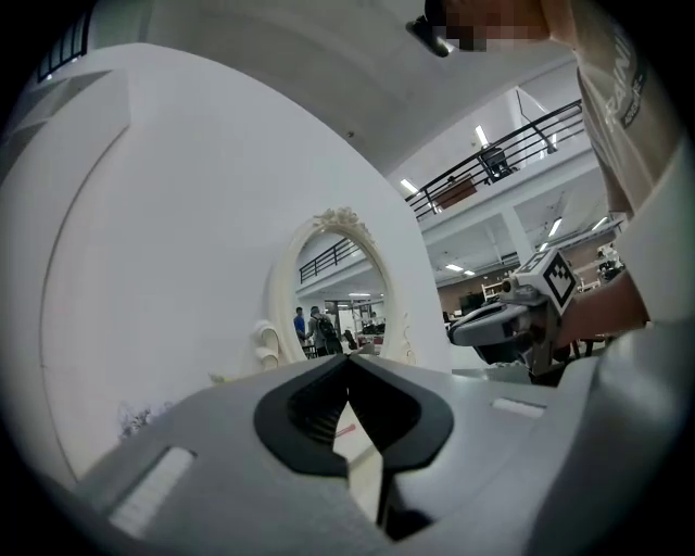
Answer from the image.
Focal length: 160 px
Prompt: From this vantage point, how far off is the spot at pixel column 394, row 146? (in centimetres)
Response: 397.7 centimetres

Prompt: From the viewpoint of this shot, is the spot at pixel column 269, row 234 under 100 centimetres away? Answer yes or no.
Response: yes

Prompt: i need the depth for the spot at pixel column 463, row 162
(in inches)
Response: 106.6 inches

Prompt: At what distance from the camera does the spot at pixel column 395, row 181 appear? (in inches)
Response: 201.6 inches

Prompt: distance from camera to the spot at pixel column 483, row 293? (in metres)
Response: 5.303 metres

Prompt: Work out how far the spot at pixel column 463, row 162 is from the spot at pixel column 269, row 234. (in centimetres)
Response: 422.5 centimetres

